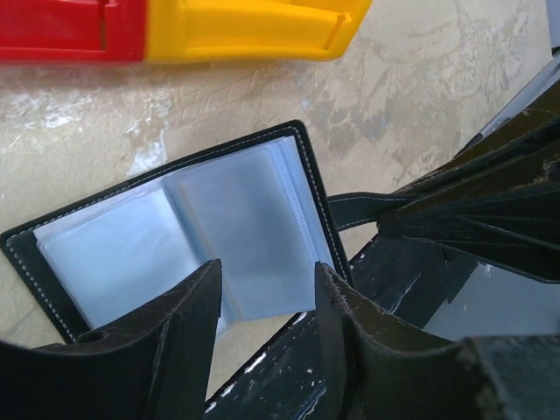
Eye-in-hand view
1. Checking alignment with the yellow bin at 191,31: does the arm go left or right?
left
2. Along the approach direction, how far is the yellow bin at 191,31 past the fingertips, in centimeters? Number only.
7.3
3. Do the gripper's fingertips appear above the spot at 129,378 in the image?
yes
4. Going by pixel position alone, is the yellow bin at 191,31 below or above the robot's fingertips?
above
